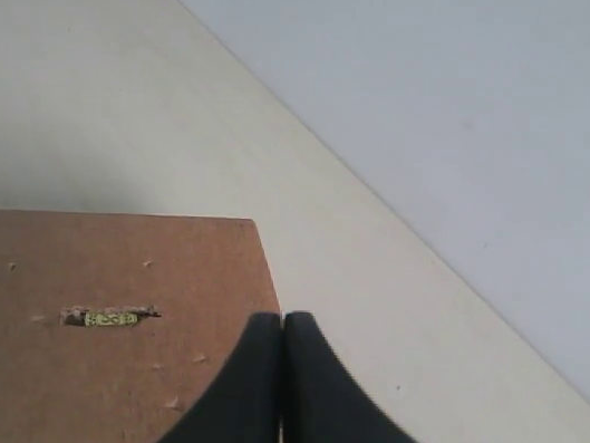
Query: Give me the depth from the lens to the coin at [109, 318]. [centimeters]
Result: Roughly 25.5cm.
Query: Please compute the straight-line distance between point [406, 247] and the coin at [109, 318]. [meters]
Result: Just about 0.341m.
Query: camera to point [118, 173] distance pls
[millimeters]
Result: The depth is 465mm.
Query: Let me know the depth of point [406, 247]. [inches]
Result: Around 21.1in.
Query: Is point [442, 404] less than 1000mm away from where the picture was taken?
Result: Yes.
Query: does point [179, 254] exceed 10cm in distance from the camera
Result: Yes.
